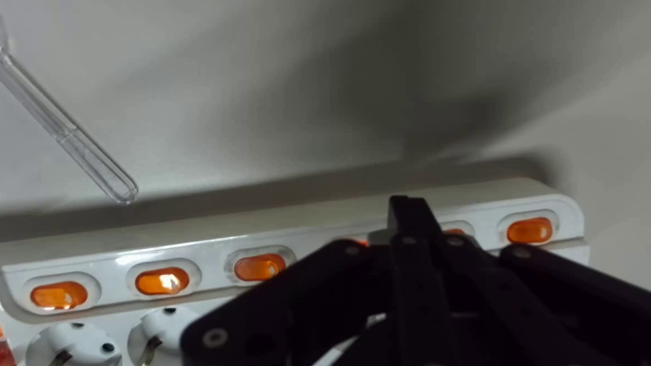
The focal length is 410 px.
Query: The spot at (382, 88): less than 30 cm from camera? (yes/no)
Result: yes
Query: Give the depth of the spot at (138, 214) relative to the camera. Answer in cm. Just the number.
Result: 20.6
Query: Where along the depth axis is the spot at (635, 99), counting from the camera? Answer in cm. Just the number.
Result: 21.5
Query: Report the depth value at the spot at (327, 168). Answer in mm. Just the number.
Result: 209
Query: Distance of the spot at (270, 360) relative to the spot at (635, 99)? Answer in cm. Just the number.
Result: 23.5
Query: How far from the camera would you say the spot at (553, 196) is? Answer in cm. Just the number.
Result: 18.1
